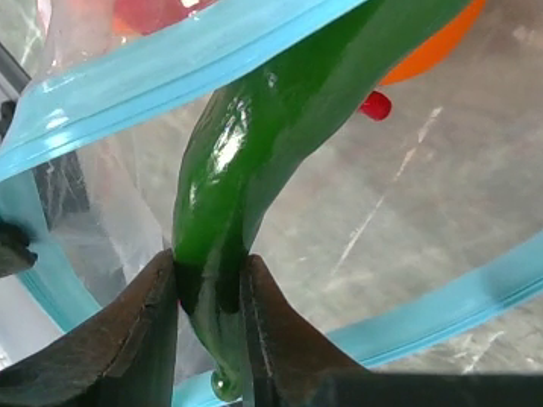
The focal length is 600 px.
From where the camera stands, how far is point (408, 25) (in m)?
0.096

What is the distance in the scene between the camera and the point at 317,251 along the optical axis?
1.075 ft

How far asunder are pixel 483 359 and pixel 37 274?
214mm

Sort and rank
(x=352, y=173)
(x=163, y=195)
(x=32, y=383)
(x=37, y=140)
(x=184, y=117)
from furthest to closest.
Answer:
(x=163, y=195) > (x=184, y=117) > (x=352, y=173) > (x=37, y=140) > (x=32, y=383)

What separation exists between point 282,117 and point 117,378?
54 millimetres

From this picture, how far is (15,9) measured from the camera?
47.3 cm

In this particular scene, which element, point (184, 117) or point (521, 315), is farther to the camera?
point (184, 117)

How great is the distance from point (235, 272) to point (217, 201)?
2.1cm

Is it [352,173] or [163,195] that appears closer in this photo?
[352,173]

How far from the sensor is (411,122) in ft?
0.847

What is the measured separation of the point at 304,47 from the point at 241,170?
27 millimetres

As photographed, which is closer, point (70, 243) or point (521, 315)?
point (70, 243)

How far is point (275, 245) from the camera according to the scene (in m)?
0.350

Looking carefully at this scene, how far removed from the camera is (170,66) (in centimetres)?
9.1

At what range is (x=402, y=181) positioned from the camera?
0.893 ft

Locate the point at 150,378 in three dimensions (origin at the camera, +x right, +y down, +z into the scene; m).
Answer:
(-0.019, 0.027, 0.092)

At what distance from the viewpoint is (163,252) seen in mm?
138

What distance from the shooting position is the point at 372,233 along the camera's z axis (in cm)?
29.6

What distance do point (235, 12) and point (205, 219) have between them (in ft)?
0.149

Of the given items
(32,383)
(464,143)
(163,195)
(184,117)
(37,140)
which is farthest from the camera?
(163,195)

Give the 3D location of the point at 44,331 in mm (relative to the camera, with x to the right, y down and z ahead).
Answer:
(-276, 156, 709)

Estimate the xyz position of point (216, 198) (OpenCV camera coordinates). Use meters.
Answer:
(-0.011, -0.001, 0.118)
